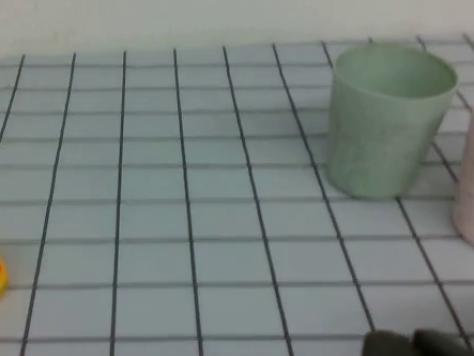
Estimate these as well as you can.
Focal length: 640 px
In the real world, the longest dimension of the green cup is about 4.0 inches.
